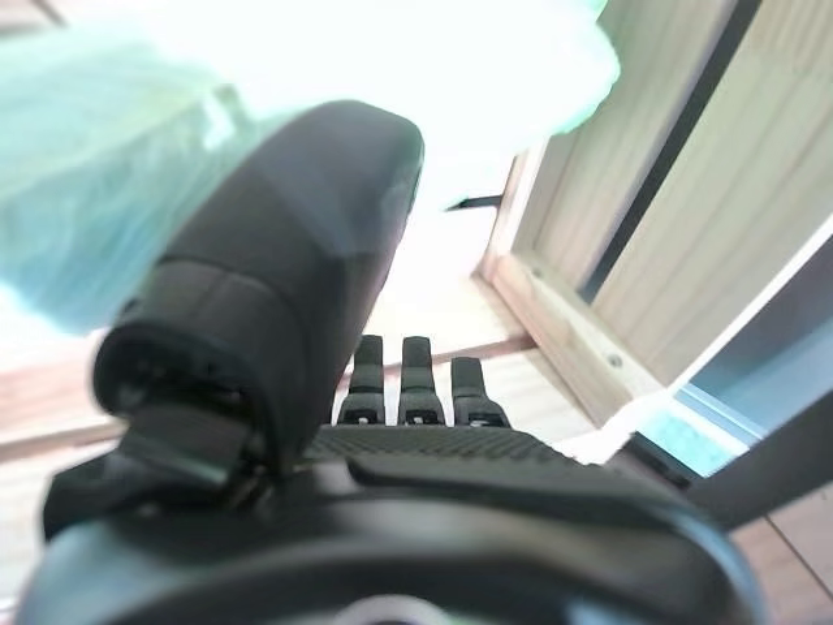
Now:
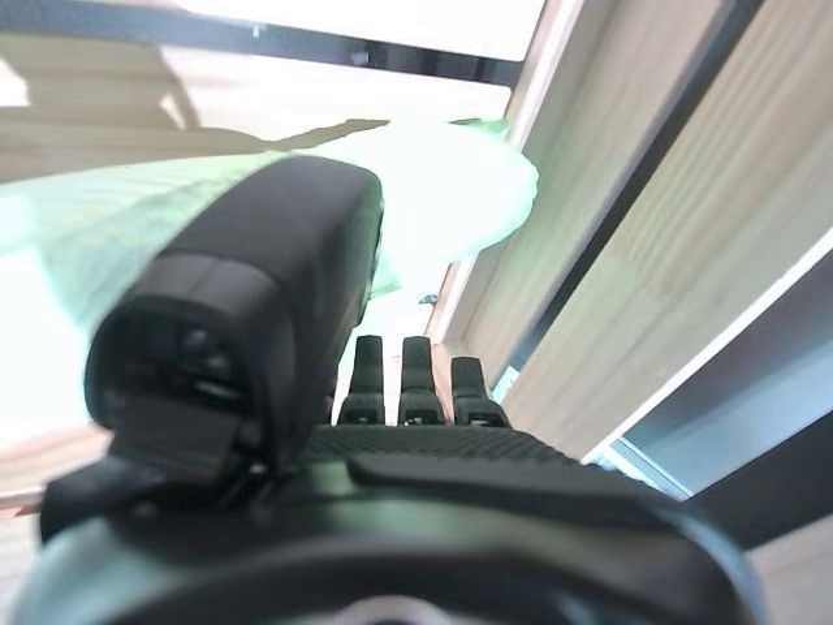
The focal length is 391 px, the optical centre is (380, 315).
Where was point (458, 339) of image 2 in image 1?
[529, 246]
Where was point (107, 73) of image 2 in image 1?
out of view
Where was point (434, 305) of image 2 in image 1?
[498, 207]
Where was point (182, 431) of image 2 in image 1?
on the gripper
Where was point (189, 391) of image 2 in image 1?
on the gripper
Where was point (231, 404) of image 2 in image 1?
on the gripper
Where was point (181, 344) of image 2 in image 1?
on the gripper
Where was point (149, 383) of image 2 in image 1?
on the gripper
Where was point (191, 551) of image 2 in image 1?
on the gripper
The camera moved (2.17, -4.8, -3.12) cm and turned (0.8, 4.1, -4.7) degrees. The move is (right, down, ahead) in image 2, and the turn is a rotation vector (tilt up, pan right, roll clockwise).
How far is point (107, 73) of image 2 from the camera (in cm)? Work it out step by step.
In image 1: out of view, so can't triangulate
Estimated depth ≈ 14.5 cm
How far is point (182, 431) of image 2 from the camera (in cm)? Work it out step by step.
In image 1: it moves with the camera, so can't triangulate
Estimated depth ≈ 5.0 cm
